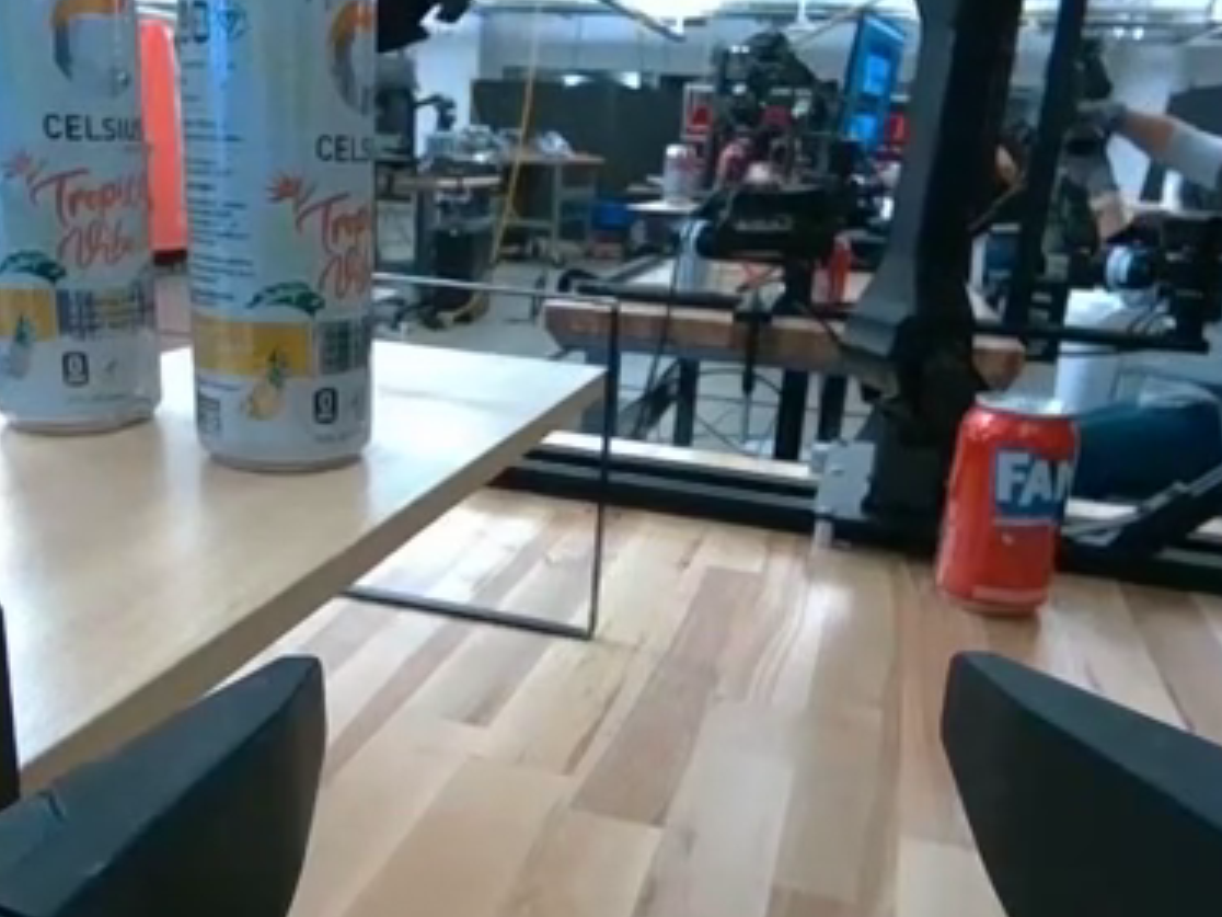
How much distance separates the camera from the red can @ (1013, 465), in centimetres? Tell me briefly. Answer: The estimated depth of the red can @ (1013, 465) from the camera is 61.2 centimetres.
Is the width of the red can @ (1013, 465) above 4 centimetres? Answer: yes
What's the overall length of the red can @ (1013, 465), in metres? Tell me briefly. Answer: Along its longest axis, the red can @ (1013, 465) measures 0.126 metres.
